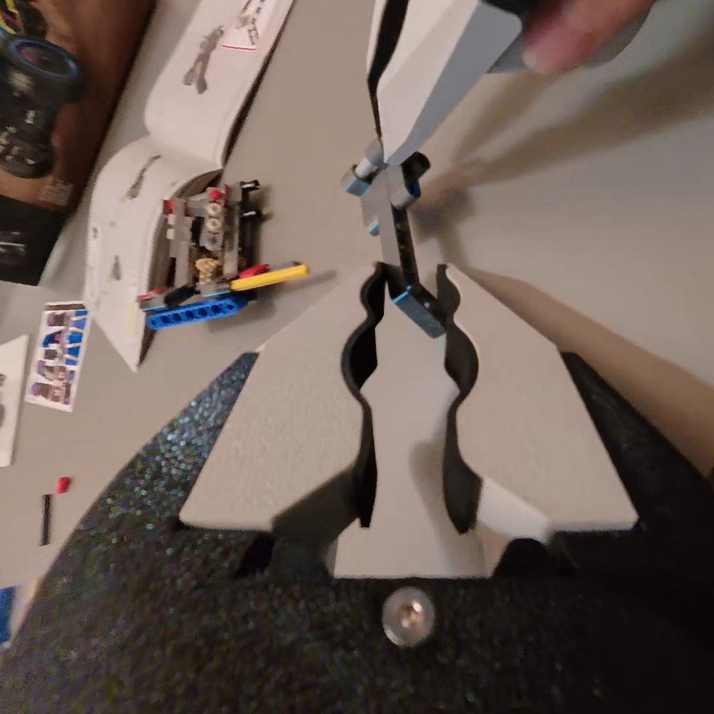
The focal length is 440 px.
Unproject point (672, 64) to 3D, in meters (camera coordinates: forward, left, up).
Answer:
(0.111, -0.095, 0.088)

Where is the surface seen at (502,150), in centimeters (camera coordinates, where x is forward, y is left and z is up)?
(14.5, -5.4, 7.5)

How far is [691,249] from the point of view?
10.6 cm

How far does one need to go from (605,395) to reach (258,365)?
0.07 m

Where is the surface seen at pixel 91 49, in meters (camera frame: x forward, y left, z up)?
(0.332, 0.192, 0.232)

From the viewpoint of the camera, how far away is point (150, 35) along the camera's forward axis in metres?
0.34

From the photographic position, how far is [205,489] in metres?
0.07

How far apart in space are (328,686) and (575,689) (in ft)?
0.08

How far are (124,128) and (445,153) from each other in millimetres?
300

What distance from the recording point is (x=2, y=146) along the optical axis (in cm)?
33.3

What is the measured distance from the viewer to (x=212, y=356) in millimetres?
241

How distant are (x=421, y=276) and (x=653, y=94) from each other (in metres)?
0.09

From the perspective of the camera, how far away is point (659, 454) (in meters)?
0.07

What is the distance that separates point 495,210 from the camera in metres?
0.14

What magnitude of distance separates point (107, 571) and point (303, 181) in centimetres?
18.6

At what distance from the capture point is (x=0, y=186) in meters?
0.34

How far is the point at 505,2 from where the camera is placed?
0.07 meters

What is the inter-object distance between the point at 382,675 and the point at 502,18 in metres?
0.11
